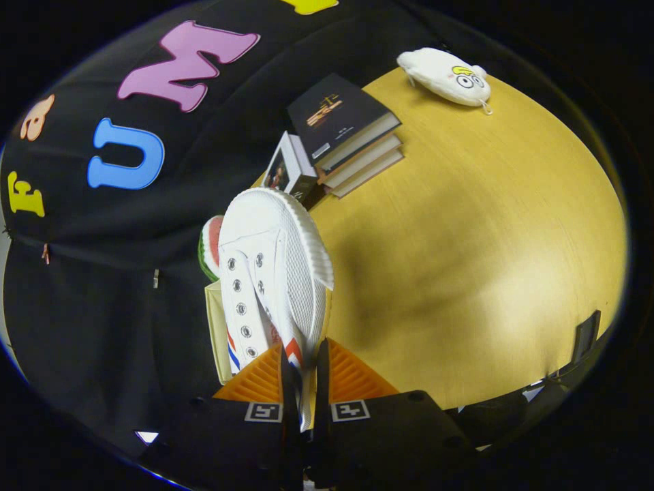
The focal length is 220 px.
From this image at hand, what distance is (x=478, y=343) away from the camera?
244 millimetres

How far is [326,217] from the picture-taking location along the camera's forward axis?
0.480m

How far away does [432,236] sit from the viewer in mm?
327

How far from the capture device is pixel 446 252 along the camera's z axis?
309mm

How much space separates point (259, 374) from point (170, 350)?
44.42 inches

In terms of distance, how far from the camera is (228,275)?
0.485 feet

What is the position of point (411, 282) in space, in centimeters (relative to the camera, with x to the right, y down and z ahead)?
(13.7, 6.7, 33.9)

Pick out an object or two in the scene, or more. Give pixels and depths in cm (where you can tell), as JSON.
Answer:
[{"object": "smaller book", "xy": [289, 170], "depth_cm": 41.1}, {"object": "round yellow wooden table", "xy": [478, 260], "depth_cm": 27.3}, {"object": "white canvas shoe", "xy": [274, 272]}, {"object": "storage box", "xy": [216, 335], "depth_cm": 41.0}]

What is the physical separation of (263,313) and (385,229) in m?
0.301

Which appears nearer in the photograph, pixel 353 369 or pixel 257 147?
pixel 353 369

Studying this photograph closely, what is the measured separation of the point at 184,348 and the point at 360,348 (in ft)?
3.192

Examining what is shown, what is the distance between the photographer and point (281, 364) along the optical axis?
0.338 ft

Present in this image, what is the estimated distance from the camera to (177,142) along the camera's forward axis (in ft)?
1.763

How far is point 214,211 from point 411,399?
96.9cm

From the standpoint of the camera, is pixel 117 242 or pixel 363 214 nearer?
pixel 363 214

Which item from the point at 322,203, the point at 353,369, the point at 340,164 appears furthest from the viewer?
the point at 322,203

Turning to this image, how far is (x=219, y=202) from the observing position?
824 mm

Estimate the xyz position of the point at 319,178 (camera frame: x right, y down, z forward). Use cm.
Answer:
(-1.1, -14.1, 39.2)
